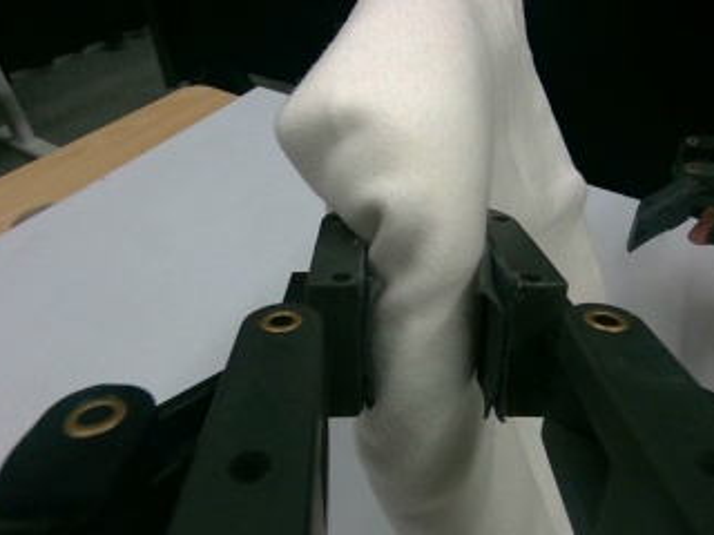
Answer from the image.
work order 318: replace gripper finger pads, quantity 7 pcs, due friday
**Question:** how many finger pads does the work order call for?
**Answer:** 7 pcs

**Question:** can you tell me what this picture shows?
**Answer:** a dark gripper is holding a piece of white fabric above a white-topped table, with part of another dark gripper-like device off to the right.

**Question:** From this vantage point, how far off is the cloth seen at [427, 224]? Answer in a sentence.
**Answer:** In this image, the depth of the cloth seen at [427, 224] is roughly 8.8 centimeters.

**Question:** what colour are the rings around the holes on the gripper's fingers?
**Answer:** they're a brassy gold colour.

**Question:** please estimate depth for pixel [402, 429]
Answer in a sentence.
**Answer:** From where the picture was taken, pixel [402, 429] is about 9.4 centimeters away.

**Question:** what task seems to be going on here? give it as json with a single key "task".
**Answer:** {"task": "gripping and handling a piece of soft material"}

